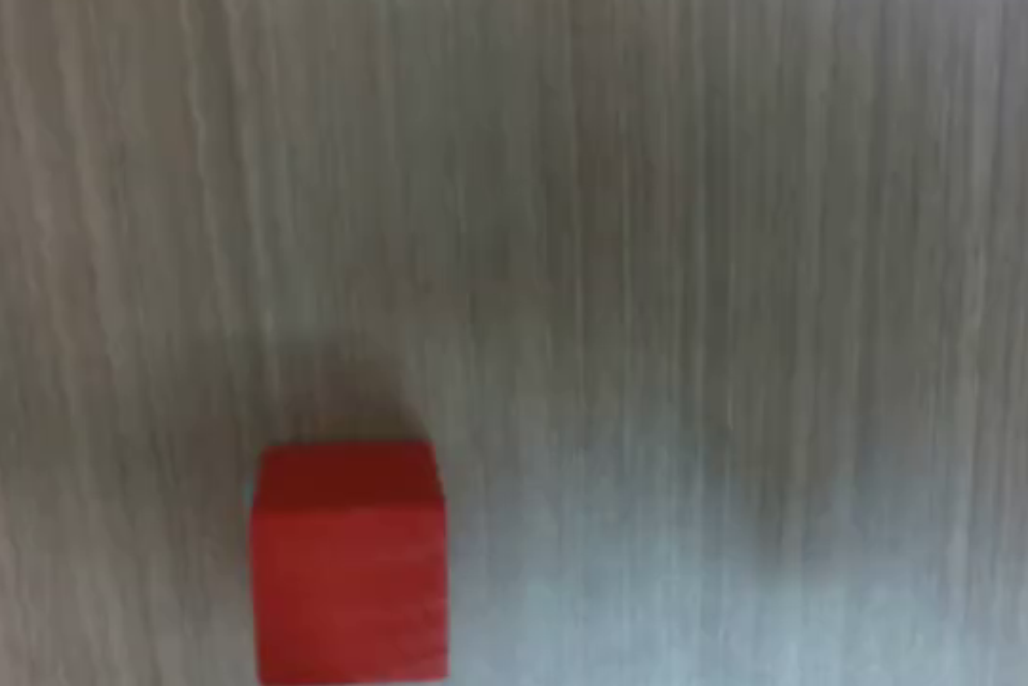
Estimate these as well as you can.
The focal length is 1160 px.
the red cube width estimate: 24 millimetres
depth at the red cube: 147 millimetres
